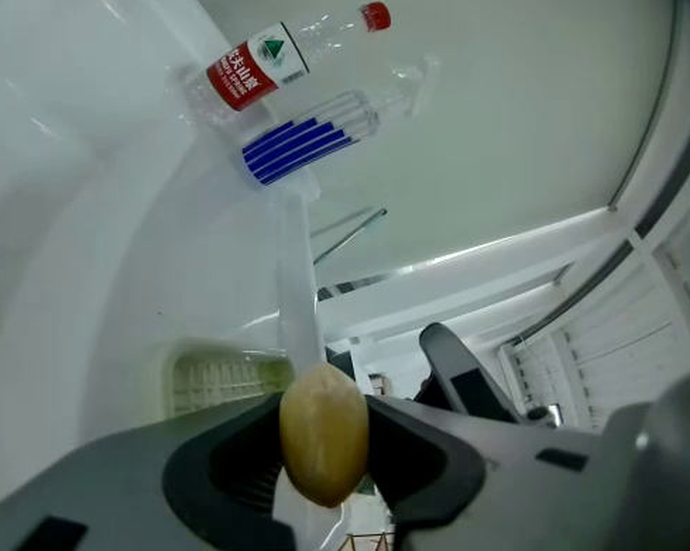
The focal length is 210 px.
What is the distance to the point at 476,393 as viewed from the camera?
10.7cm

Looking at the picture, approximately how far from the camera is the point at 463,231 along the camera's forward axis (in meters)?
0.92

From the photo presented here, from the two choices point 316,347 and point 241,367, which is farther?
point 316,347

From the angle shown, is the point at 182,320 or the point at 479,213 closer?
the point at 182,320

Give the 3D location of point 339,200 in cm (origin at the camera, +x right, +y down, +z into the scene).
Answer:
(-1.6, -24.2, 67.3)

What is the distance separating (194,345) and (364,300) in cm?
106.2

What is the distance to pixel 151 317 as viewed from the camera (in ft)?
0.27

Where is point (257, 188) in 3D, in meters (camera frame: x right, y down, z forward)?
(-0.107, -0.112, 0.246)

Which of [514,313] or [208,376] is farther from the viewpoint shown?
[514,313]

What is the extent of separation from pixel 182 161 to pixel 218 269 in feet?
0.33

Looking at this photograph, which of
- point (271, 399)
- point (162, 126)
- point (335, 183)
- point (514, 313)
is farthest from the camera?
point (514, 313)

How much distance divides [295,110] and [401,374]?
9.868 ft

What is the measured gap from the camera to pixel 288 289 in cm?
23.1

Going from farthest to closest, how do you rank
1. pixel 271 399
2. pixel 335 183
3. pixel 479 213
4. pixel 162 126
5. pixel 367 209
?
pixel 479 213
pixel 367 209
pixel 335 183
pixel 162 126
pixel 271 399

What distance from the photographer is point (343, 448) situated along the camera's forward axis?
67 mm

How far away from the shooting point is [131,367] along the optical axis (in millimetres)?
61

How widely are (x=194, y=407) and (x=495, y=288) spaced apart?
1321 mm

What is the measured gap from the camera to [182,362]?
0.09 m

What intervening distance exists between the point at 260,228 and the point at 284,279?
0.208 feet

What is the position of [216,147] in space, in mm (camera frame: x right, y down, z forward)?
(-133, -141, 188)

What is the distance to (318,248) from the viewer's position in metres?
0.86

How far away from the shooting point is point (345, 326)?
1109 millimetres

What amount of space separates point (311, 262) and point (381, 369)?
253.4 cm
